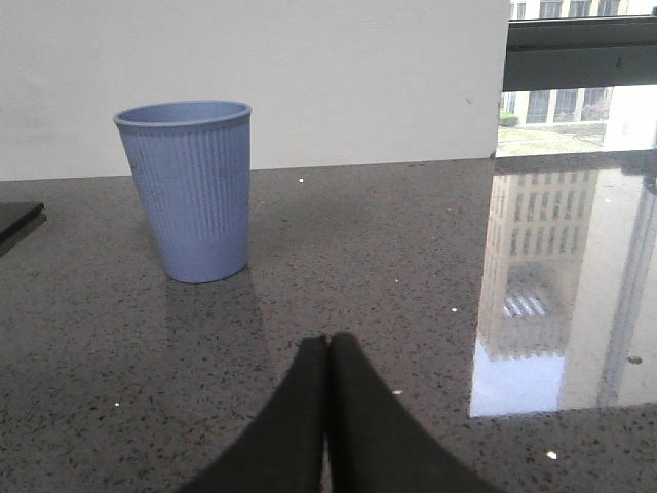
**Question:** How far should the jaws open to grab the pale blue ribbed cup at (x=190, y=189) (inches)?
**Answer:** 2.6

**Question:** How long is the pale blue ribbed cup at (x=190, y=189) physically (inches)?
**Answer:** 4.8

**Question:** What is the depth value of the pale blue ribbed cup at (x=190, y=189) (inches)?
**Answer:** 11.6

